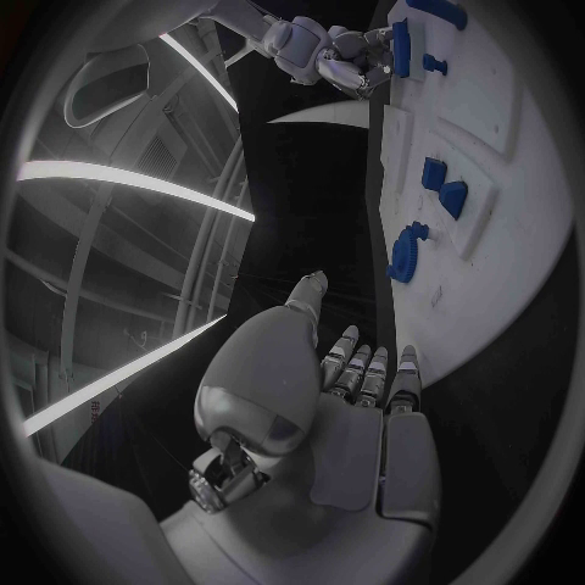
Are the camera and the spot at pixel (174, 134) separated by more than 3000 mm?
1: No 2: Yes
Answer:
1
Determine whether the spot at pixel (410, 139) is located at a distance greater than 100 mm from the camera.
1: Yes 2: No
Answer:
1
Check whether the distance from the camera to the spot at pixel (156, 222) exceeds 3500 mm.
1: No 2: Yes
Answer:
1
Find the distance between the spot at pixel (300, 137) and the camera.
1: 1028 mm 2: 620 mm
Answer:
1
